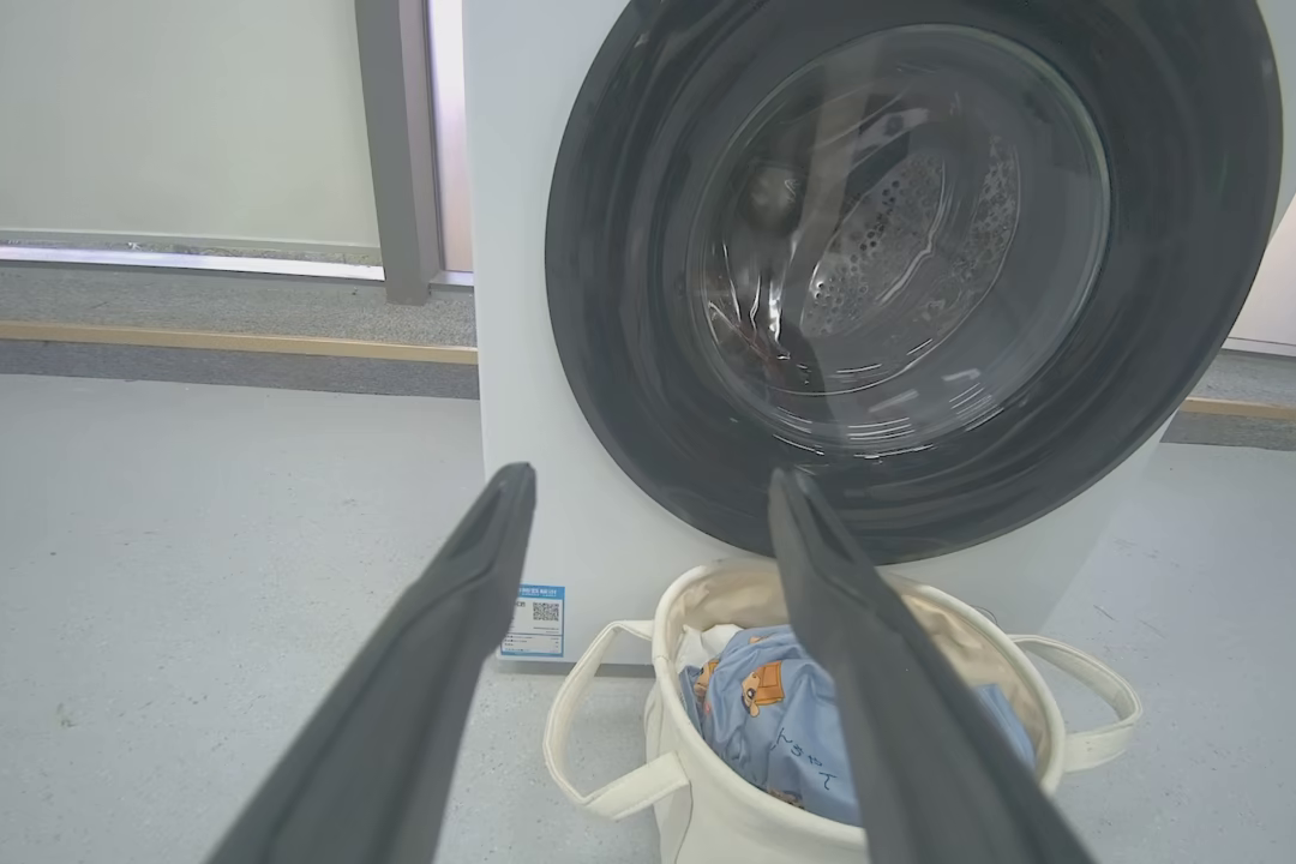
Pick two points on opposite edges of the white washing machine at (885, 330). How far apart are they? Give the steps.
Real size ≈ 51.1 cm
Edges: (478, 330), (1228, 330)
Apparent size = 1228 - 478 = 750 px
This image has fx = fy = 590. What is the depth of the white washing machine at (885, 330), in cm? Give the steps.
Depth = focal length · real size / apparent size = 590 · 51.1 / 750 = 40.2 cm
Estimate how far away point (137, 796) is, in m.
0.461
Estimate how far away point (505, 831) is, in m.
0.470
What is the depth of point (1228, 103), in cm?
31.4
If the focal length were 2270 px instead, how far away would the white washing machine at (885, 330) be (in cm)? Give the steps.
Depth = focal length · real size / apparent size = 2270 · 51.1 / 750 = 154.7 cm
